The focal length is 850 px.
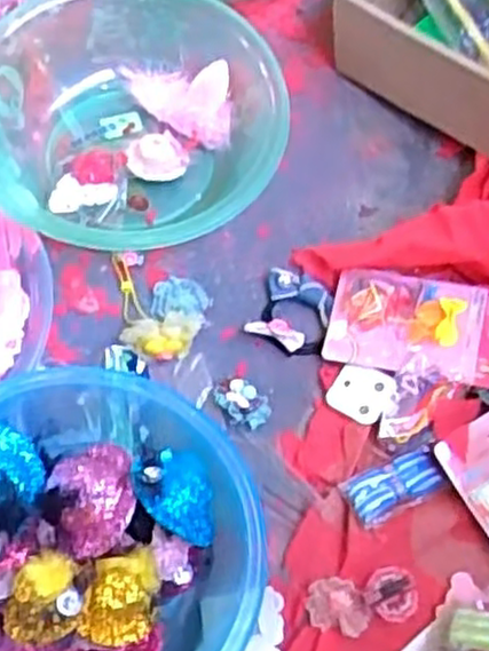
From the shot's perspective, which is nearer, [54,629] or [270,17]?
[54,629]

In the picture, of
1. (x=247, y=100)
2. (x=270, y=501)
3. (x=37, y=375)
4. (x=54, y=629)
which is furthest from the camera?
(x=247, y=100)

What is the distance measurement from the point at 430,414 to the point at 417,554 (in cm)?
9.6

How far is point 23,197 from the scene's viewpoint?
2.113 feet

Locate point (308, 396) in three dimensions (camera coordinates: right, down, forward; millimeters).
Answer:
(47, 53, 624)

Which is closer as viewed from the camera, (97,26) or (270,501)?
(270,501)

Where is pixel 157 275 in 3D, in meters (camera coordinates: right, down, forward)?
(-0.068, -0.039, 0.666)

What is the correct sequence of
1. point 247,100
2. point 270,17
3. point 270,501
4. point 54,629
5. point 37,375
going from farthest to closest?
1. point 270,17
2. point 247,100
3. point 270,501
4. point 37,375
5. point 54,629

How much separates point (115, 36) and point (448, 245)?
0.324 m

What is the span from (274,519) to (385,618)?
0.099m

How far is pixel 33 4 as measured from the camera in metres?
0.678

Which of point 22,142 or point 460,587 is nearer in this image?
point 460,587

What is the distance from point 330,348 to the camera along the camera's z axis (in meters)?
0.626

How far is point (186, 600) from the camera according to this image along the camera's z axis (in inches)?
22.03

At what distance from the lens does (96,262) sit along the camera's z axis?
0.664 meters

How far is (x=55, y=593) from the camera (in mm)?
489

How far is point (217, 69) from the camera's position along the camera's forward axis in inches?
27.44

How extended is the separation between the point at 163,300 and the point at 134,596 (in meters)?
0.232

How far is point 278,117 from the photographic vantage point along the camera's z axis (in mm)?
637

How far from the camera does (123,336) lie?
619 mm

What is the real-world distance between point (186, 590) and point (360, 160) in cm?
37.6

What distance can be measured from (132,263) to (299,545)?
0.252m

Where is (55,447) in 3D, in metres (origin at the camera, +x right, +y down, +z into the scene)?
(-0.132, 0.086, 0.591)
